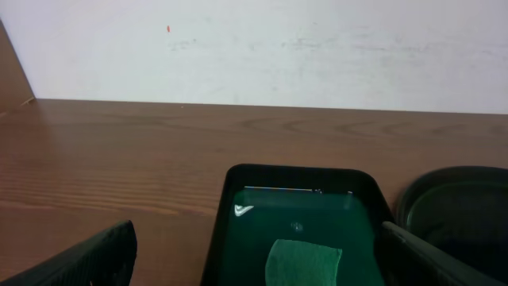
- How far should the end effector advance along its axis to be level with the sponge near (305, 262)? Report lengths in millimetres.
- ~92 mm
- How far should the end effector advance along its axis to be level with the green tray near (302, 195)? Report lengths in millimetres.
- ~210 mm
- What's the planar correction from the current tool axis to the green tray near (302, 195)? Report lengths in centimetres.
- right by 6.2 cm, down by 14.3 cm
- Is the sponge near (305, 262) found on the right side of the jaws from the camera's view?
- yes
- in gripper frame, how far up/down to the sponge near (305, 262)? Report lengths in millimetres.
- down by 128 mm
